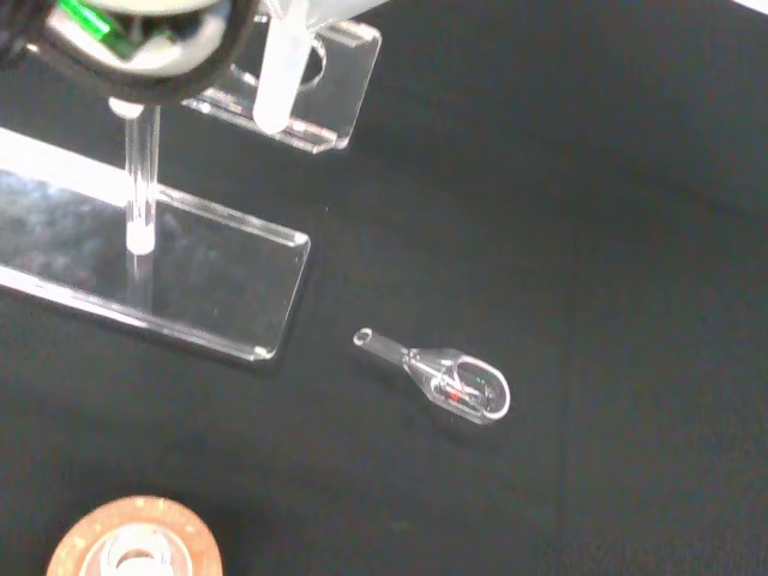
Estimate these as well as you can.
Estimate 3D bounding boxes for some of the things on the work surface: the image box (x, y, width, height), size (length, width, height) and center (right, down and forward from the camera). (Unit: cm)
1. clear glass scoop: [353, 328, 157, 97]; [10.5, 3.2, 2.2]; [3.1, 5.4, 46.8] cm

